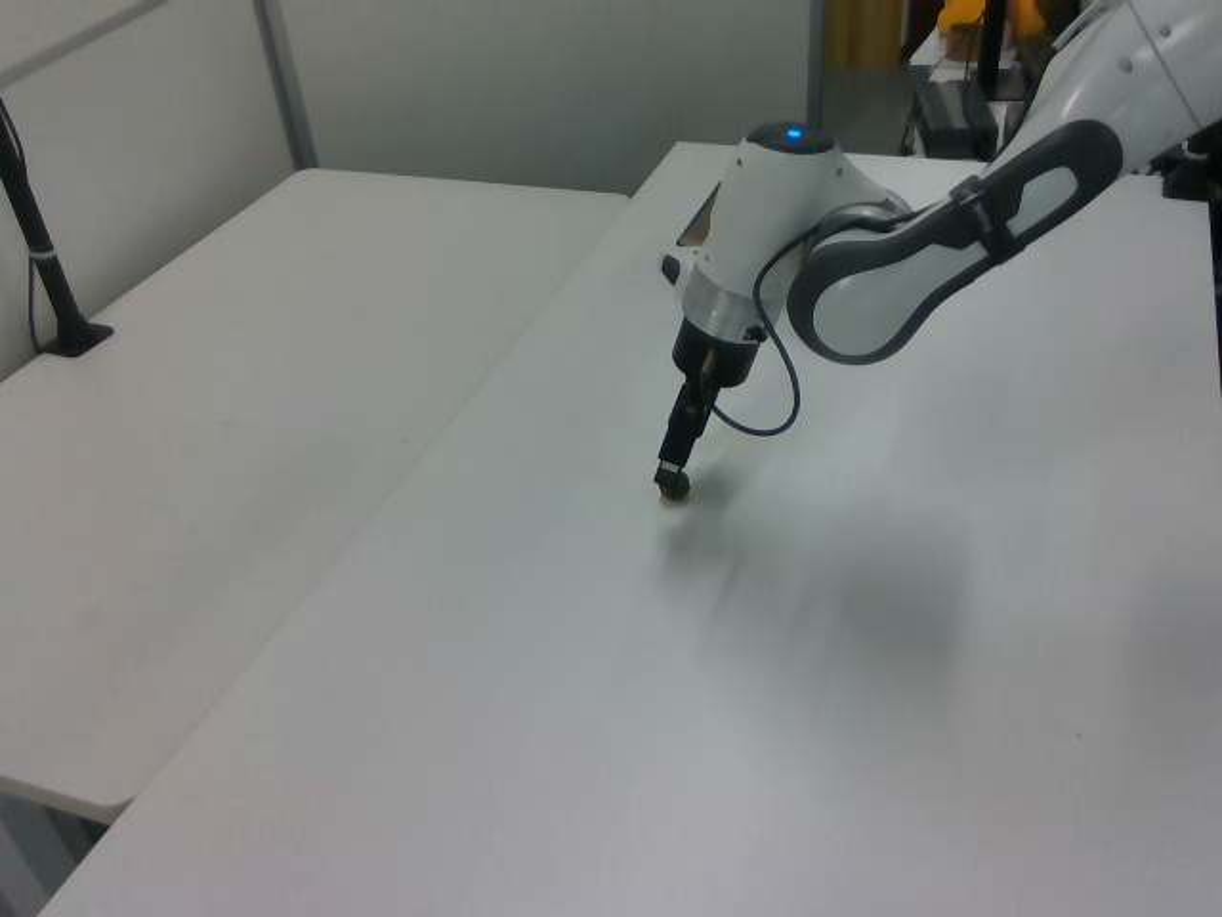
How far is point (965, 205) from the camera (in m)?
0.84
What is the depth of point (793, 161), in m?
0.91
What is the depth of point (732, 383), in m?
1.05
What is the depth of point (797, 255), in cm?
97.4
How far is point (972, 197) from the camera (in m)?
0.84
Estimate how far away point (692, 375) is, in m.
1.05
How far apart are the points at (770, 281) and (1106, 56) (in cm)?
30.0
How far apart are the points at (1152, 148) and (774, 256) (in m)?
0.29
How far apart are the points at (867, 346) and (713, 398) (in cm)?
21.7
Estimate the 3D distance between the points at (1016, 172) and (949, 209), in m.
0.05
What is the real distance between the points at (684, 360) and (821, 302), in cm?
19.4
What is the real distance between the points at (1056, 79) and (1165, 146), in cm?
9.1
